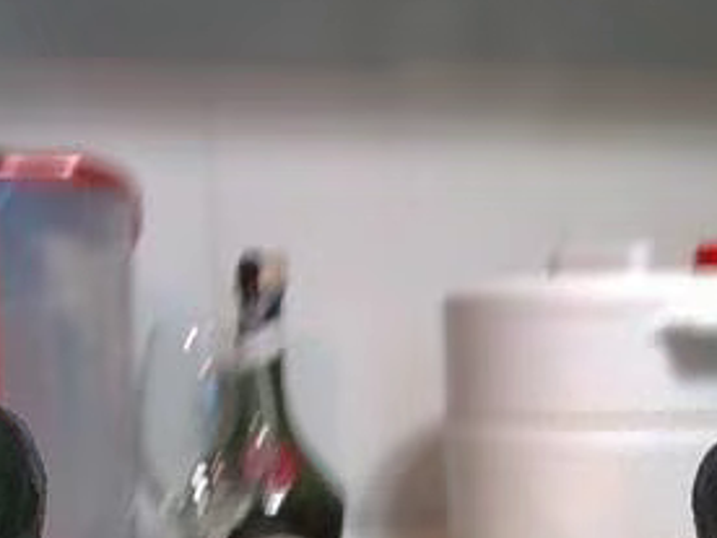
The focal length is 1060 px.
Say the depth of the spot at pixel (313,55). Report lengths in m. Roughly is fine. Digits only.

0.80

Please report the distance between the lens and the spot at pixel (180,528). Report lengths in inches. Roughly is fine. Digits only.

24

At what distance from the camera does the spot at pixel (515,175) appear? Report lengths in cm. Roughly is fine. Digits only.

84

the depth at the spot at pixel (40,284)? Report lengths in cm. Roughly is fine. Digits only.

49

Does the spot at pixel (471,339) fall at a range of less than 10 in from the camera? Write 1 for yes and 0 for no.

0

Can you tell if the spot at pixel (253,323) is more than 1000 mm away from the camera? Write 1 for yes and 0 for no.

0

